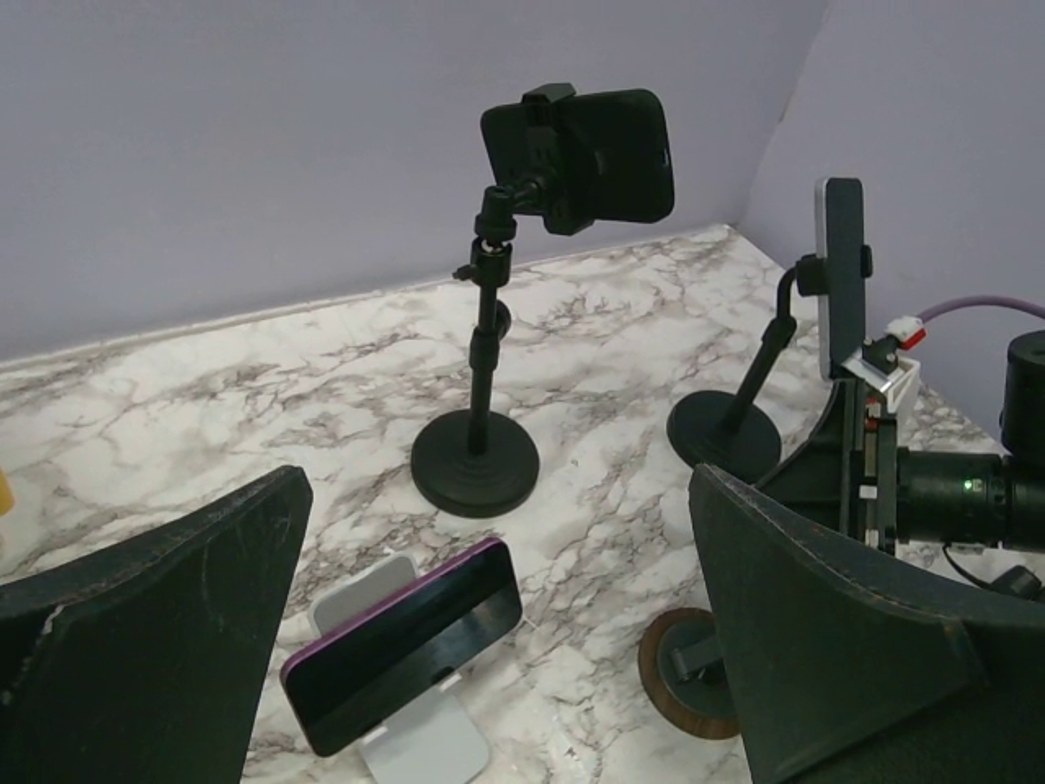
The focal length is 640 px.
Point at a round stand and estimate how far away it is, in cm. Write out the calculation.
Pixel: (469, 485)
Edge pixels: (412, 463), (538, 463)
Size in pixels = 538 - 412 = 126 px
True size ≈ 10.8 cm
Depth = focal length * true size / size in pixels = 640 * 10.8 / 126 = 54.9 cm
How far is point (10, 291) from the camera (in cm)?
54.4
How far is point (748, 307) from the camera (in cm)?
80.5
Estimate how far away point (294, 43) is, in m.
0.52
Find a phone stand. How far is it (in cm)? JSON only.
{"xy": [430, 743], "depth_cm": 40.1}
